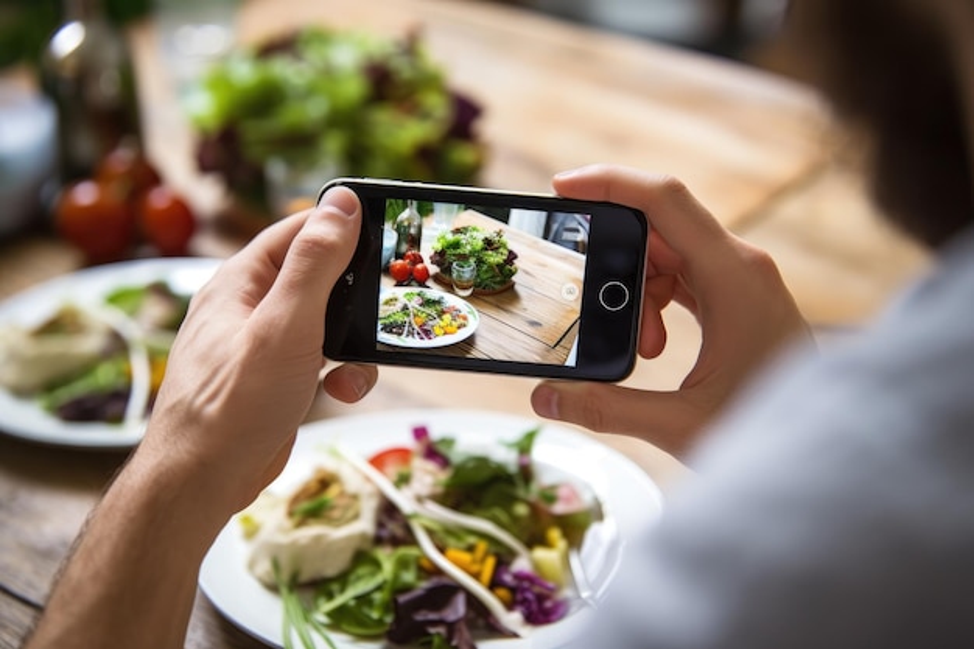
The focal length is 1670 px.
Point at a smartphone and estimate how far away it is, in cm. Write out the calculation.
Location: (490, 282)
Edge pixels: (344, 276), (640, 291)
Size in the image = √((640 - 344)² + (291 - 276)²) = 296 px
True size ≈ 12.3 cm
Depth = focal length · true size / size in the image = 1670 · 12.3 / 296 = 69.4 cm
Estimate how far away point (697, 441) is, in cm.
70.1
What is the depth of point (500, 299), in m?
0.690
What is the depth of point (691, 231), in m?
0.693
